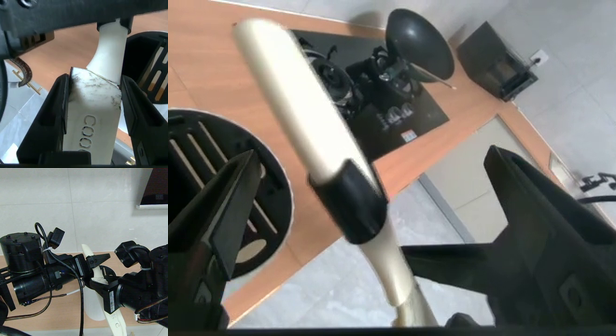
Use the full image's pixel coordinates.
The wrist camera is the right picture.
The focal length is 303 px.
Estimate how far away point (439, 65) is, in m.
1.04
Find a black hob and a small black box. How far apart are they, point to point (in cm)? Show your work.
Black hob: at (399, 118), depth ≈ 91.3 cm
Small black box: at (500, 57), depth ≈ 154.3 cm
Difference across the image ≈ 75.7 cm
Depth difference = 154.3 - 91.3 = 63.0 cm
Distance = √(difference across the image² + depth difference²) = √(75.7² + 63.0²) = 98.5 cm
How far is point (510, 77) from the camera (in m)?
1.67
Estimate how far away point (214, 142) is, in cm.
23.4
